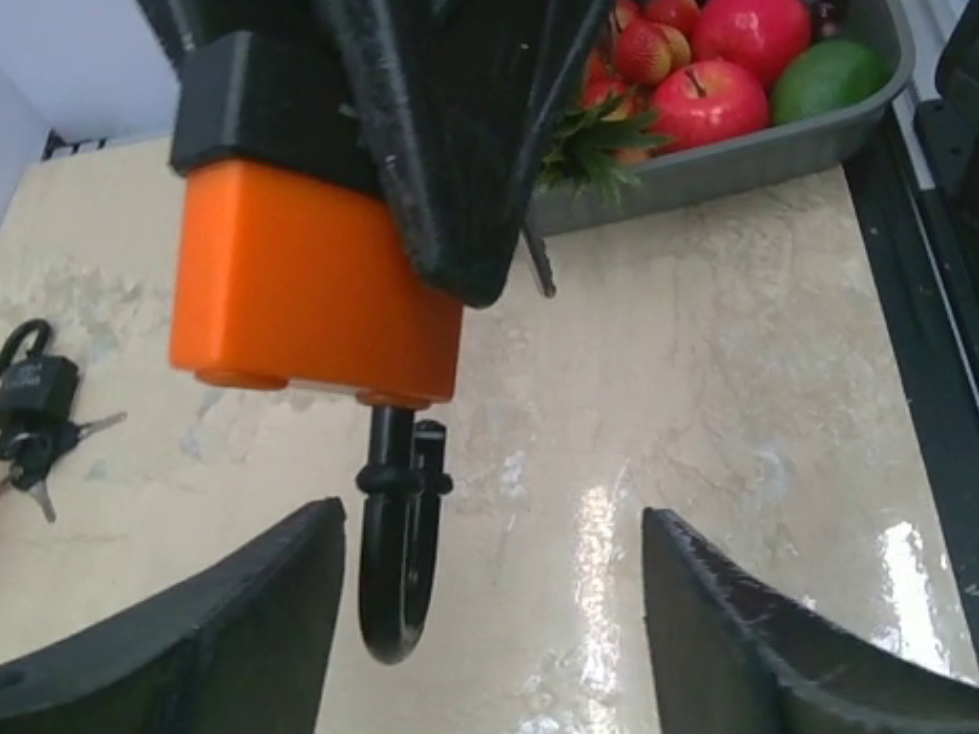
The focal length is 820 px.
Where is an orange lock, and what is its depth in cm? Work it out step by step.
Position in the image: (301, 289)
Edge pixels: (309, 383), (332, 187)
Apparent size = √((332 − 309)² + (383 − 187)²) = 197 px
Real size ≈ 2.5 cm
Depth = focal length × real size ÷ apparent size = 820 × 2.5 ÷ 197 = 10.4 cm
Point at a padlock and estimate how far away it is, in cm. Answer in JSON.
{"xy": [34, 398], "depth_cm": 56.6}
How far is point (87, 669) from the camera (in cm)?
7.2
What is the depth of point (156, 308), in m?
0.625
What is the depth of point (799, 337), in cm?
48.8
